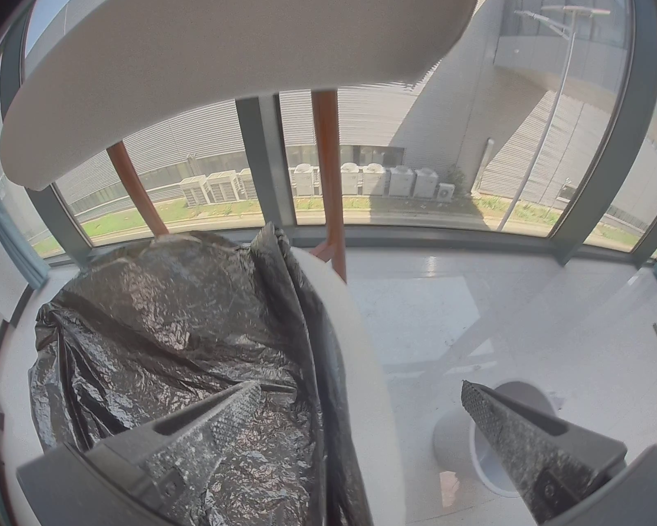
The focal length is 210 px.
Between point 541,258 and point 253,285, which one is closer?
point 253,285

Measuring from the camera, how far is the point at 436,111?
21.88 inches

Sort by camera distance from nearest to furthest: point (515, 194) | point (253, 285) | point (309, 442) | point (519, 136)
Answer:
point (309, 442) → point (253, 285) → point (519, 136) → point (515, 194)

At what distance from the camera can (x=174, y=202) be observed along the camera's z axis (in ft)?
2.61

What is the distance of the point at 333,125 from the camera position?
0.696 feet

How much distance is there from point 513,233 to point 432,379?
90.2cm

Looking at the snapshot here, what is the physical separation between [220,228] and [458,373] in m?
1.05

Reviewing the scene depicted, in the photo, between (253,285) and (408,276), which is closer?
(253,285)

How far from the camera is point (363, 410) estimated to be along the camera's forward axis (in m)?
0.14

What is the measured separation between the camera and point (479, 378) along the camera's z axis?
48.6 cm

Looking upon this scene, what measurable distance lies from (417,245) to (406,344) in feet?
1.45

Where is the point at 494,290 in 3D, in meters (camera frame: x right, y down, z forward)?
(0.659, 0.099, 0.697)

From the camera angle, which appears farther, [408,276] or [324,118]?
[408,276]

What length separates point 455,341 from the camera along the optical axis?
0.58 metres

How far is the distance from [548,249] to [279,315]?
4.638 ft

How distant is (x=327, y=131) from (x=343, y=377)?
0.779 ft

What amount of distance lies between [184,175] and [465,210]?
1.16 metres

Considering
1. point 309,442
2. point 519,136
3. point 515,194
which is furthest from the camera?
point 515,194

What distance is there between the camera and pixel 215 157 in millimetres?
677

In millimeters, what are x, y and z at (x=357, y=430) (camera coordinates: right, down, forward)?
(18, 120, 125)

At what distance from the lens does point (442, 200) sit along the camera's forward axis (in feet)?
2.61

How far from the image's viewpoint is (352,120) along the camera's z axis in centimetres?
60.5

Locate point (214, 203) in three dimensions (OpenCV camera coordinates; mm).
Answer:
(-462, -243, 810)
